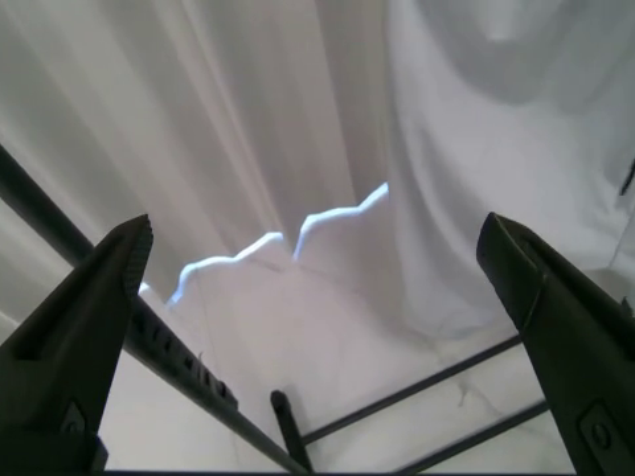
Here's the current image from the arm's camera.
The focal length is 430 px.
### Depth-wise, which is further back, point (37, 49) or point (252, 233)?
point (252, 233)

### depth of point (156, 101)
Round it. Don't use digits.
ninety centimetres

### Please report the distance between the lens and point (506, 409). Round it. Don't use digits.
ninety-four centimetres

### Can you tell how far point (400, 415) is from the camera? Round it. Don't use digits.
ninety-seven centimetres

### Say whether point (199, 150) is located less than 50 centimetres from the camera that shot this.
no

### What is the depth value of point (193, 320)? Round it. Don't use digits.
one hundred twenty-two centimetres

### How far apart are point (199, 150) and point (252, 233) in real space, point to point? Round it. Don't use digits.
thirty-five centimetres

### In the actual world, point (37, 49) is how far from point (400, 415)? Round it. Don't use digits.
one hundred five centimetres

